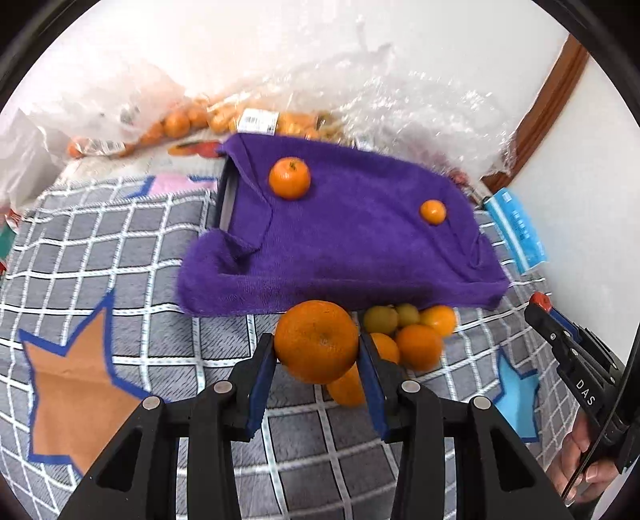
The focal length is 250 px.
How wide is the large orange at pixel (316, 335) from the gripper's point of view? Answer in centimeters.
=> roughly 3.9 cm
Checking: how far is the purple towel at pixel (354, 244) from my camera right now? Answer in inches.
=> roughly 9.4 in
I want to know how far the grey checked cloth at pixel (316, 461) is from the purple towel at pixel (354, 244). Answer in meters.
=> roughly 0.193 m
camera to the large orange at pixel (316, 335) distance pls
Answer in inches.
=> roughly 4.1 in
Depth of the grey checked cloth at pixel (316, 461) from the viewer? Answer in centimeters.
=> roughly 13.1 cm
